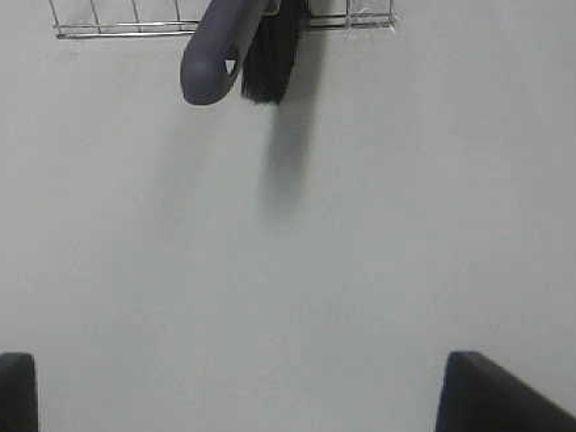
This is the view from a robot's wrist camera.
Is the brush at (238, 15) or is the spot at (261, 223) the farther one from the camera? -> The spot at (261, 223).
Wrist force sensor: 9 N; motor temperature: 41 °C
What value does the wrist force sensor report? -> 9 N
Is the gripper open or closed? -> Open
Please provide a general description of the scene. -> The view shows a largely empty, pale grey surface with a wire rack at the top edge. A dark, rounded handle and a dark, bristled object extend from the rack and cast soft shadows below. Two dark gripper fingertips are visible at the lower left and lower right corners.
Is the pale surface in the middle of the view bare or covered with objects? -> Bare
